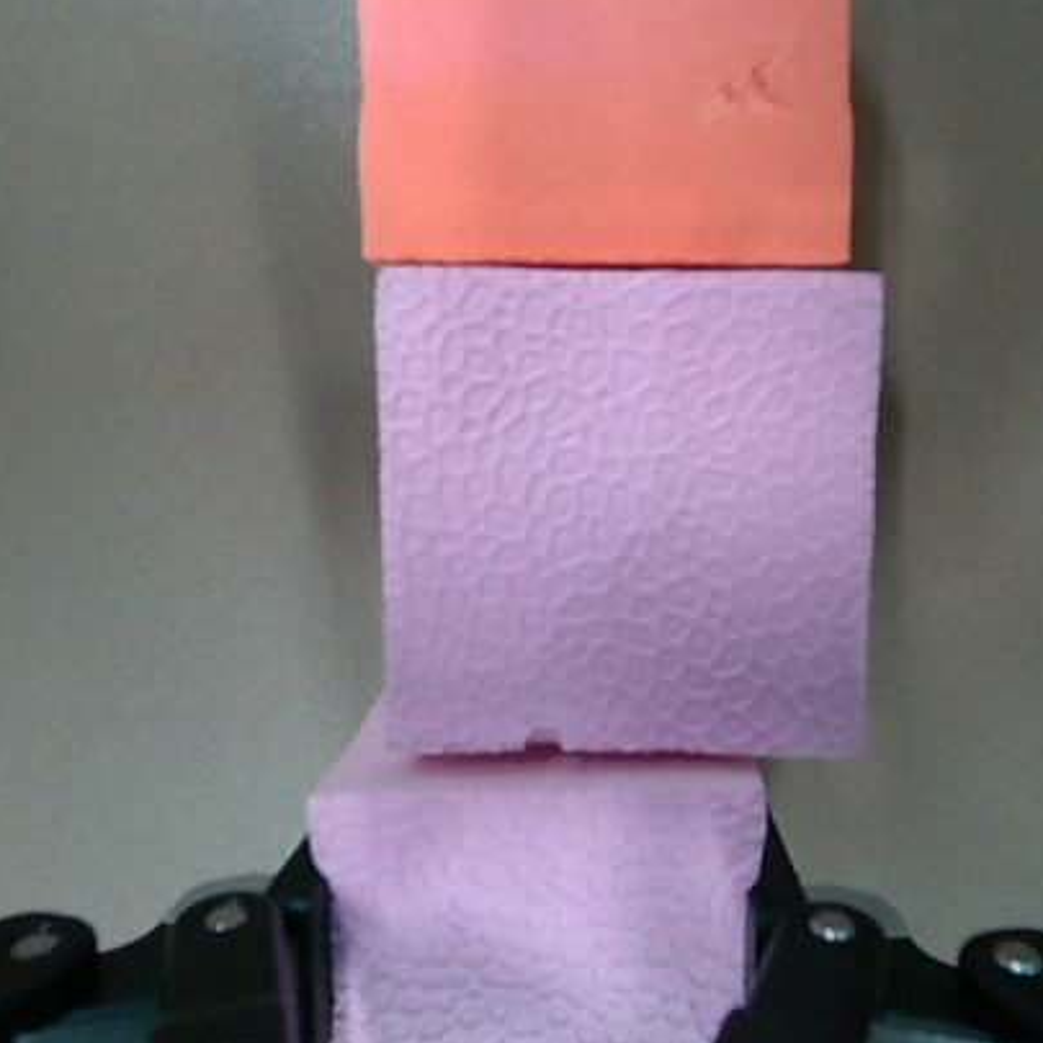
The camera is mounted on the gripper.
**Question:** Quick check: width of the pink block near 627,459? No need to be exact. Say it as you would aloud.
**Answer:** six centimetres

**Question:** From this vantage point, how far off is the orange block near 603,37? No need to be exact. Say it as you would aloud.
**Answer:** eleven centimetres

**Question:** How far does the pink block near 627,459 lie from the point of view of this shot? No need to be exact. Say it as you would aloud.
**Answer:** twelve centimetres

